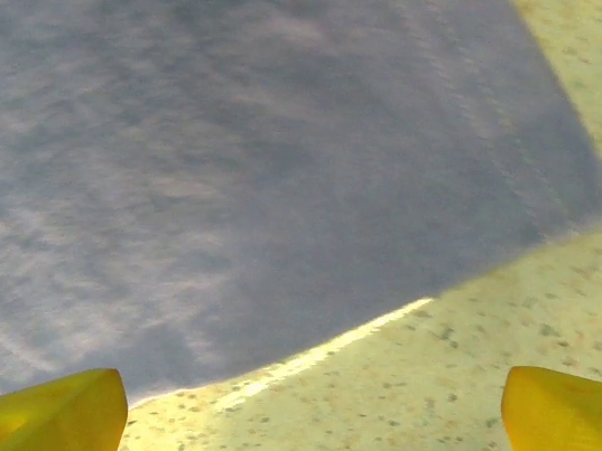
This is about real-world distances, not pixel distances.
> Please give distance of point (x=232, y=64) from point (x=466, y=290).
Approximately 9.0 cm.
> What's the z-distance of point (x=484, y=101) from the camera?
Approximately 10.9 cm.
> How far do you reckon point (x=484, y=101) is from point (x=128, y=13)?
Approximately 9.7 cm.
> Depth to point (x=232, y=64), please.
Approximately 11.8 cm.
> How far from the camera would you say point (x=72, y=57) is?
Approximately 12.5 cm.
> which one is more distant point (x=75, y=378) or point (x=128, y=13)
Point (x=128, y=13).
